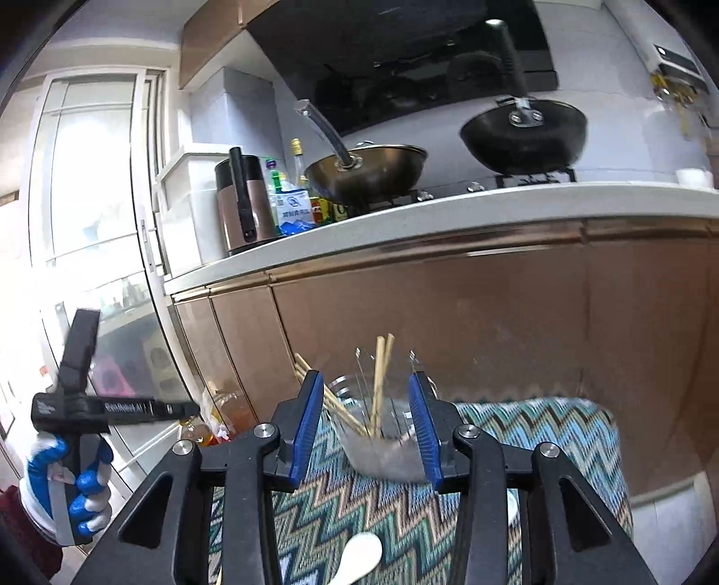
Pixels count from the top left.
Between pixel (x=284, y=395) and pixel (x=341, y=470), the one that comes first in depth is pixel (x=341, y=470).
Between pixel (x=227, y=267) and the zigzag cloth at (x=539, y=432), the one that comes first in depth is the zigzag cloth at (x=539, y=432).
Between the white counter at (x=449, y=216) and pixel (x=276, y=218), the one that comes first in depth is the white counter at (x=449, y=216).
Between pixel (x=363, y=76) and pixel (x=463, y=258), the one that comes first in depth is pixel (x=463, y=258).
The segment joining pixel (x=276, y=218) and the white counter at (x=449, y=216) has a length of 21 inches.
